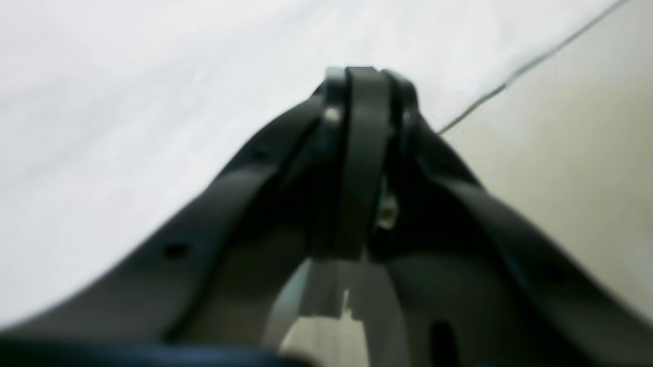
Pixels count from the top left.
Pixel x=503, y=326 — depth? 6.4 centimetres.
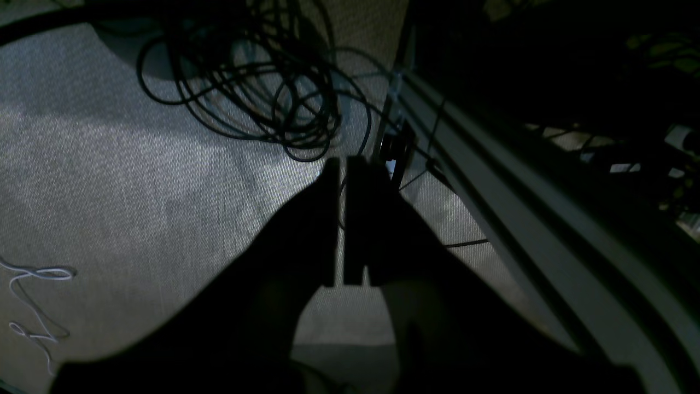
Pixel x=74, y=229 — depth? 76.9 centimetres.
